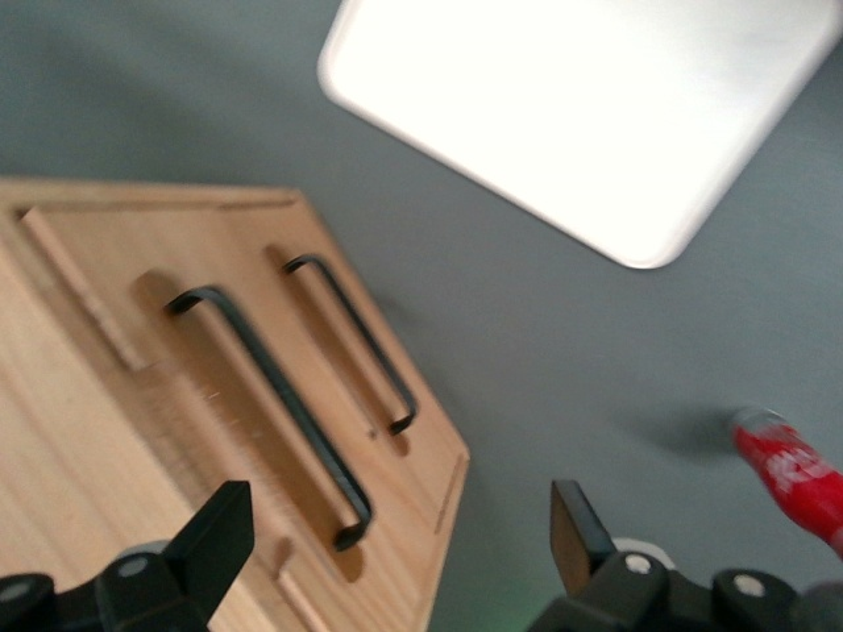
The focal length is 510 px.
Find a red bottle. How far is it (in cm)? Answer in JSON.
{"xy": [800, 479], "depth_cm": 39.8}
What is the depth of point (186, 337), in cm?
26.7
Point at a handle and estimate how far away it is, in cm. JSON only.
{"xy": [349, 536], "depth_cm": 28.6}
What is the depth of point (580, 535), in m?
0.11
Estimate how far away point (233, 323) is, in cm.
28.4
